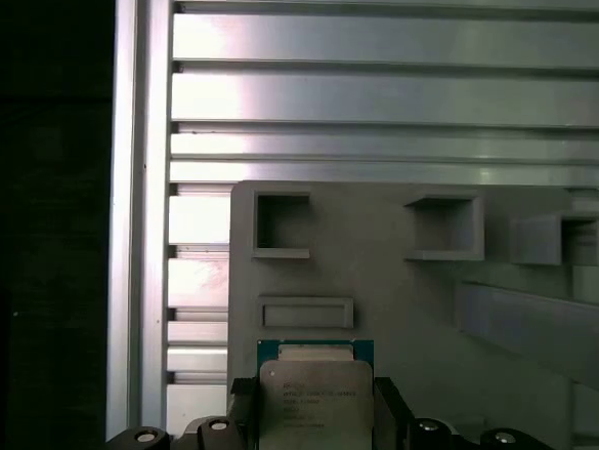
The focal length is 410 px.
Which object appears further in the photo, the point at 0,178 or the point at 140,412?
the point at 0,178

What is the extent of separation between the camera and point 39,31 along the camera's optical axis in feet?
3.59

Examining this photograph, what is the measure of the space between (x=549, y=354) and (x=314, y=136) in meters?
0.17

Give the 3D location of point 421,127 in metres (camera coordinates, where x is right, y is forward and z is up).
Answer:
(0.080, 0.269, 0.064)

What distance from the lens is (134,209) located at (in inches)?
10.12

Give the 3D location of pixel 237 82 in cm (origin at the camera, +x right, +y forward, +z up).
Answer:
(-4.1, 26.4, 9.2)

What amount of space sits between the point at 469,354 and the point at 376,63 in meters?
0.20

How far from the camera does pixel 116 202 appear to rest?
10.07 inches

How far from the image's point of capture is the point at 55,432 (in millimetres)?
1041

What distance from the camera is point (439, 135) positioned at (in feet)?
0.88

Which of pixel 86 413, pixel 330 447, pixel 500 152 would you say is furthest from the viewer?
pixel 86 413

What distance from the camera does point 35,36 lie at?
109.3 centimetres

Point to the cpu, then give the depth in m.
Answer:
[315,412], 0.149 m

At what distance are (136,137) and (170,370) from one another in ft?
0.49

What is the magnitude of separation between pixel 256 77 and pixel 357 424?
0.21 m

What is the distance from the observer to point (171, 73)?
0.26 metres

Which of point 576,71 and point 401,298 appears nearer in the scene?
point 401,298

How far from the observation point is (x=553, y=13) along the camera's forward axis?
276mm
